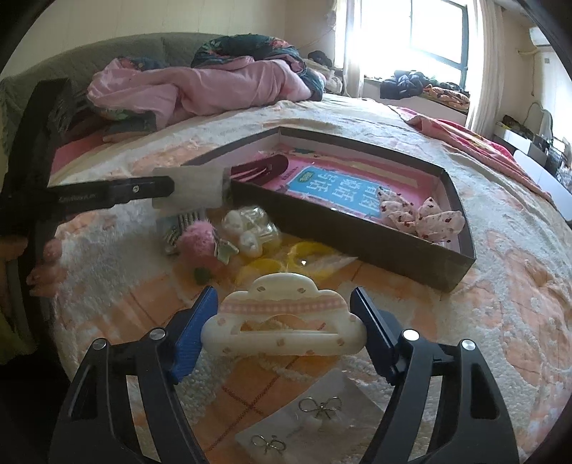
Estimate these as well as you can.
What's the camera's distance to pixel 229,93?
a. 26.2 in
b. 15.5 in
a
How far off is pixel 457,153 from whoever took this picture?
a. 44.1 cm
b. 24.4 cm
a
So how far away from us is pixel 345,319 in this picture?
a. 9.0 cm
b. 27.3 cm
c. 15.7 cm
a
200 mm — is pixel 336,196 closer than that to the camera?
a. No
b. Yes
a
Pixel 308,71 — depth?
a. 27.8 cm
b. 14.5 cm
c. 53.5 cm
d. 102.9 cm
d
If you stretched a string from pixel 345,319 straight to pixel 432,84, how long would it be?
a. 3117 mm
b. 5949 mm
a
